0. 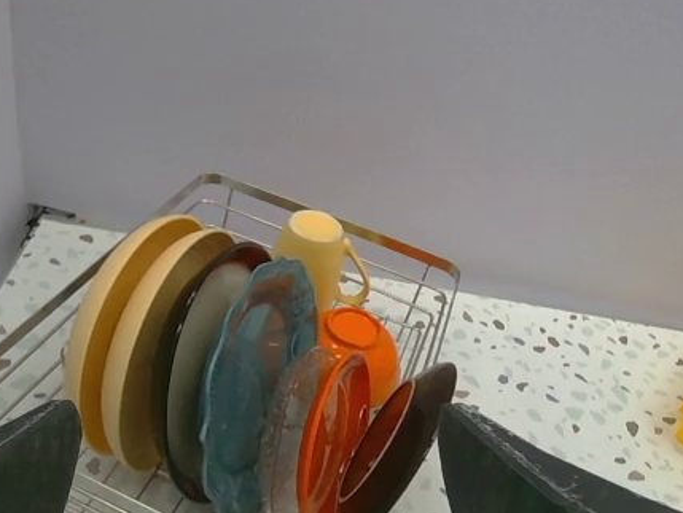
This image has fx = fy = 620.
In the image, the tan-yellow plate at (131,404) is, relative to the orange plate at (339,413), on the left.
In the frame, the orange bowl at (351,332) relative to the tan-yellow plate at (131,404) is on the right.
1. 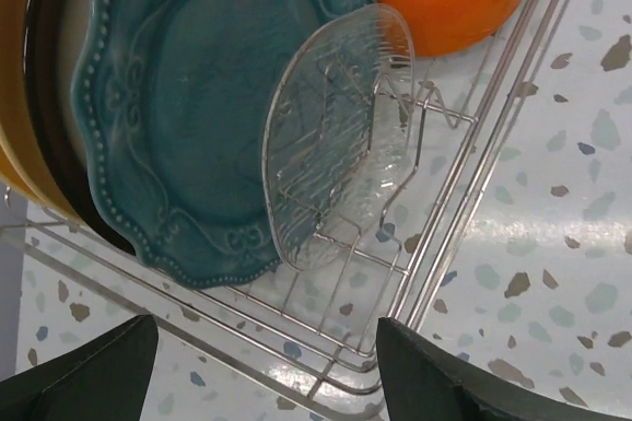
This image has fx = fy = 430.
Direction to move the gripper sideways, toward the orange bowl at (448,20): right.
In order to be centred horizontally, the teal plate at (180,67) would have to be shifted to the right.
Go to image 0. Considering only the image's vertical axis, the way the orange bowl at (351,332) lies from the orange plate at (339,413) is up.
